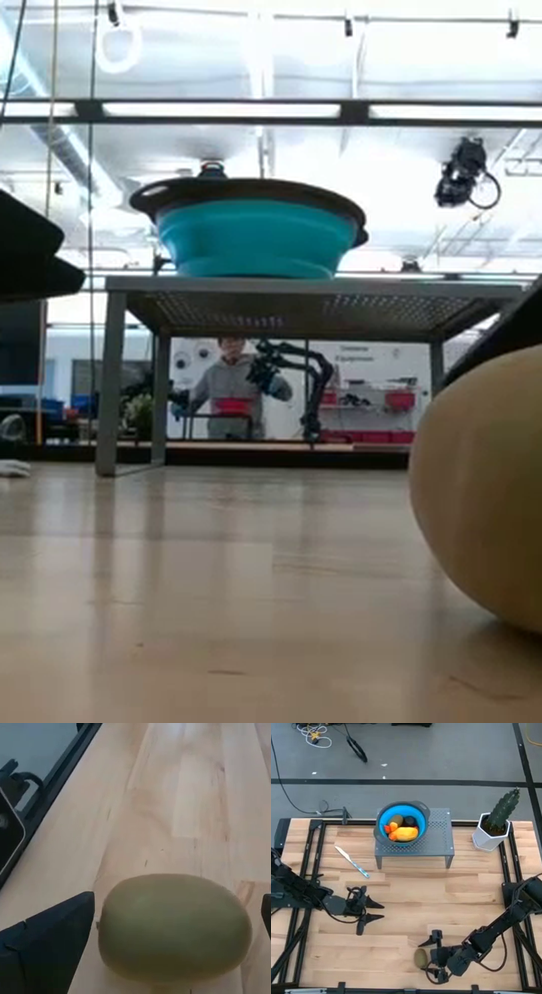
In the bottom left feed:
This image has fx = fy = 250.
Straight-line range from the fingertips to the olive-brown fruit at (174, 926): 1.5 cm.
